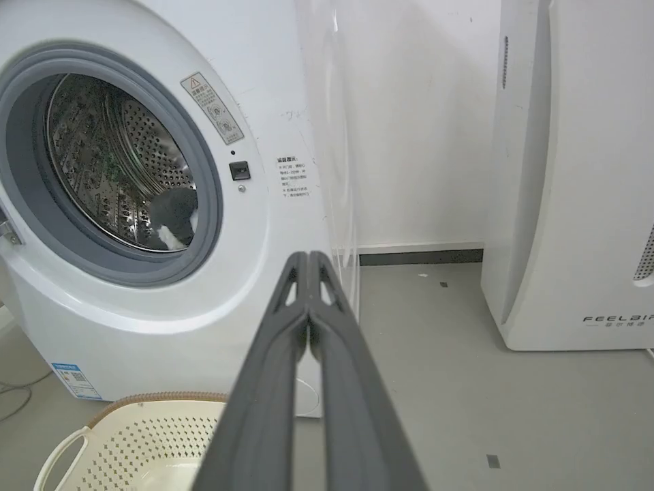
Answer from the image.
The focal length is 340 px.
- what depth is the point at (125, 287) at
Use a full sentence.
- Measured from the camera, the point at (125, 287) is 52.1 cm away.
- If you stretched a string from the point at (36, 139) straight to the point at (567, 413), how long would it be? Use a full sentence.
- The straight-line distance between the point at (36, 139) and the point at (567, 413) is 96.9 cm.
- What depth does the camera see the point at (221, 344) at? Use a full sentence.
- The camera sees the point at (221, 344) at a depth of 52.5 cm.
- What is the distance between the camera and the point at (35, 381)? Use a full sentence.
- The photo places the point at (35, 381) at a depth of 77.9 cm.
